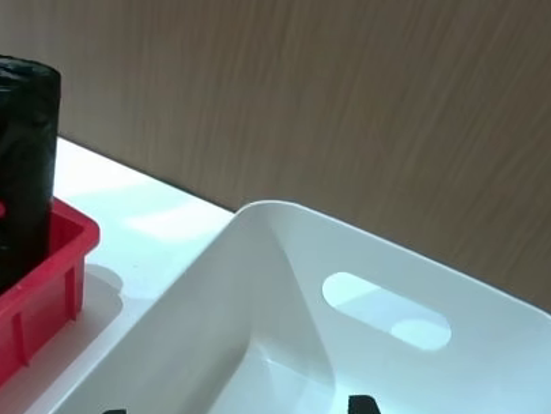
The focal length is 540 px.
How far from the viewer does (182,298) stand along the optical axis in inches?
10.11

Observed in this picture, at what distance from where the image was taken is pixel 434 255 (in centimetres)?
43.7

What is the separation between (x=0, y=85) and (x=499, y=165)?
1.041 ft

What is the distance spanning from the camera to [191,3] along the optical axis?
41.2cm

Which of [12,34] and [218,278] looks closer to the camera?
[218,278]

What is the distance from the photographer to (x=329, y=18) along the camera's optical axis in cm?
38.0

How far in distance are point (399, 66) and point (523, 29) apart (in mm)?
75

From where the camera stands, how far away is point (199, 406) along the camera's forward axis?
0.315 metres

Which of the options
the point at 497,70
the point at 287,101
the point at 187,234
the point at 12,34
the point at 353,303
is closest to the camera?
the point at 353,303

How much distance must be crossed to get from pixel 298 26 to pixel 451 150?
0.138 meters

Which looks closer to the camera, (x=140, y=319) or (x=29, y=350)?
(x=140, y=319)

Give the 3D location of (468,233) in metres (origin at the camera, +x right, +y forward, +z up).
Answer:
(0.145, 0.418, -0.021)

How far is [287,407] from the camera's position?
1.089ft

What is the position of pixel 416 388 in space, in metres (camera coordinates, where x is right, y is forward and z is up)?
(0.086, 0.328, -0.112)

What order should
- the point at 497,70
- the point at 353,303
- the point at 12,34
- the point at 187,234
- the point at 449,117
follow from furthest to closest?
1. the point at 12,34
2. the point at 187,234
3. the point at 449,117
4. the point at 497,70
5. the point at 353,303

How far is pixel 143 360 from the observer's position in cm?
23.1

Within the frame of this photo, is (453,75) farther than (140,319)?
Yes

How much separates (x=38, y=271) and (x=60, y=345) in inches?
2.92

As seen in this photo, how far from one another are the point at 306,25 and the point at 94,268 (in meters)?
0.234

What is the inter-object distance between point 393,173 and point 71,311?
254 mm

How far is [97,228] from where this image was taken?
0.324 m

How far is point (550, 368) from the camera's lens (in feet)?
0.921

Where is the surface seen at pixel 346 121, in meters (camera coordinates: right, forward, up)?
(0.052, 0.411, 0.062)
